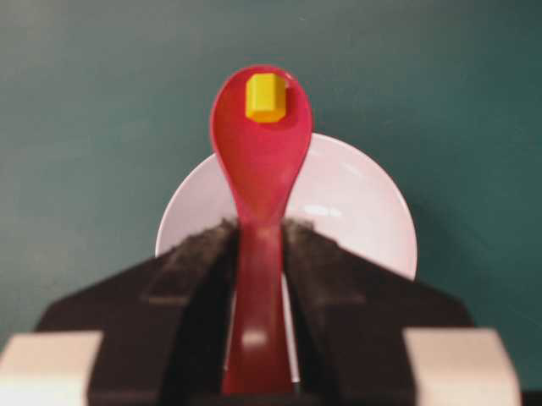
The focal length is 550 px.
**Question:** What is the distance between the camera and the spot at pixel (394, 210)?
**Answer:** Its depth is about 32.5cm.

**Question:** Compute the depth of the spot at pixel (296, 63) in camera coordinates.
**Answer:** 44.8cm, roughly.

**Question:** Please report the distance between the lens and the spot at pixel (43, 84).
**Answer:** Roughly 47.5cm from the viewpoint.

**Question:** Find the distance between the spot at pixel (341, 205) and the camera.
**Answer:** Roughly 37.5cm from the viewpoint.

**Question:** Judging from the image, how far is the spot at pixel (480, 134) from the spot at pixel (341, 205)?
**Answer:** They're about 12.1cm apart.

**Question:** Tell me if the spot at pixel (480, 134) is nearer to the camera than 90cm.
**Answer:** Yep.

